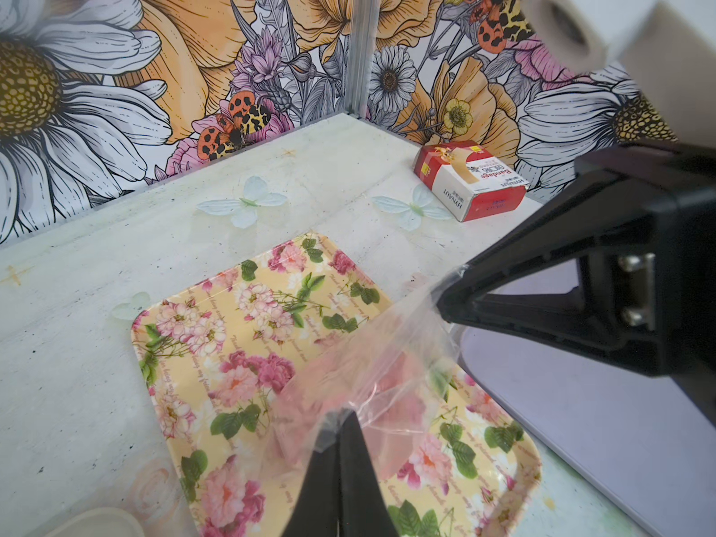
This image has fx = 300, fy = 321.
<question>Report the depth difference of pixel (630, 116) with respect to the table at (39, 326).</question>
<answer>7 inches</answer>
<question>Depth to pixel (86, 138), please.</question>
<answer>14 inches</answer>
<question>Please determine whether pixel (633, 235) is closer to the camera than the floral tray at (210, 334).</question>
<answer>yes</answer>
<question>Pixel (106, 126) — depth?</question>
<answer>14 inches</answer>
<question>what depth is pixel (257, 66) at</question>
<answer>19 inches</answer>
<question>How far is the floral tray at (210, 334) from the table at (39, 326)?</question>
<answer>6 inches</answer>
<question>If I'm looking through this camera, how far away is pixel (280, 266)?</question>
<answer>13 inches</answer>
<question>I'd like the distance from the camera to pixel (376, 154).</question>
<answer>21 inches</answer>
